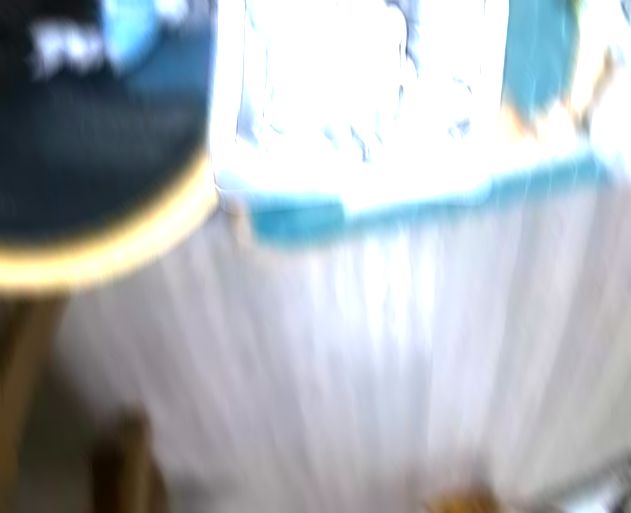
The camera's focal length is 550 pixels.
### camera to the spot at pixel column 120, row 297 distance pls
Roughly 24.3 inches.

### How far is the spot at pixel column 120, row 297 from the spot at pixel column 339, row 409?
Roughly 15.4 inches.

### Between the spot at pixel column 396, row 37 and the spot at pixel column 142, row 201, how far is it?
Roughly 7.0 inches.

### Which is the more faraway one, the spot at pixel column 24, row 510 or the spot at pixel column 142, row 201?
The spot at pixel column 24, row 510.

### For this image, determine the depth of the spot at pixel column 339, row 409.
Roughly 33.3 inches.

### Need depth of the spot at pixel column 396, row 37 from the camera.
Roughly 4.2 inches.

